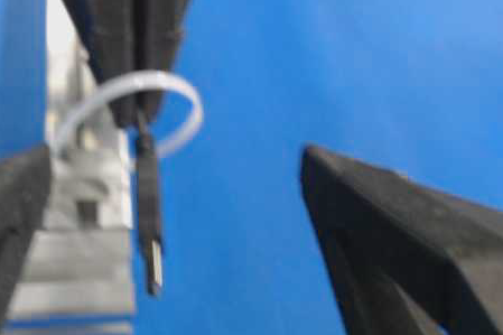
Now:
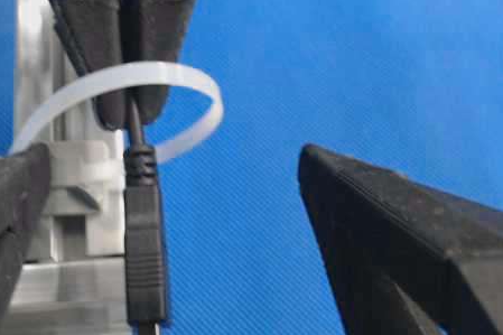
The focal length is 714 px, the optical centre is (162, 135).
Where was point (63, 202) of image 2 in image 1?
[78, 190]
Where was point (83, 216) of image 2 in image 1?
[94, 202]
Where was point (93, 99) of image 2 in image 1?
[109, 103]
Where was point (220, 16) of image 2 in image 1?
[200, 77]
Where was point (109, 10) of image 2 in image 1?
[125, 42]
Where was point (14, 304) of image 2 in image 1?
[40, 262]
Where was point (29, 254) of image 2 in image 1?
[53, 227]
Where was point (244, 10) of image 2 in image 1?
[220, 73]
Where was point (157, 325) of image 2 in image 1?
[152, 247]
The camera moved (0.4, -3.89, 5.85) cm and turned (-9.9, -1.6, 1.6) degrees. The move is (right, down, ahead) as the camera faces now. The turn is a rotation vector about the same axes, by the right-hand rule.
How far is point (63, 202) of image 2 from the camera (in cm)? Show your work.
Match in image 1: (78, 190)
Lens distortion: small
Without the rotation = (78, 190) rotated by (9.9, 1.6, -1.6) degrees = (98, 68)
Shift in y = 68 - 202 = -134 px
Pixels from centre = 68 - 135 = -67 px
Depth = (focal length × move down - pixels from centre × move ahead) / shift = (714 × (-3.89) - (-67) × 5.85) / (-134) = (-2777.46 - (-391.95)) / (-134) = -2385.51 / (-134) = 17.8 cm
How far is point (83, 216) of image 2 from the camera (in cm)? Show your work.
Match in image 1: (94, 202)
Lens distortion: small
Without the rotation = (94, 202) rotated by (9.9, 1.6, -1.6) degrees = (114, 80)
Shift in y = 80 - 216 = -136 px
Pixels from centre = 80 - 135 = -55 px
Depth = (focal length × move down - pixels from centre × move ahead) / shift = (714 × (-3.89) - (-55) × 5.85) / (-136) = (-2777.46 - (-321.75)) / (-136) = -2455.71 / (-136) = 18.1 cm
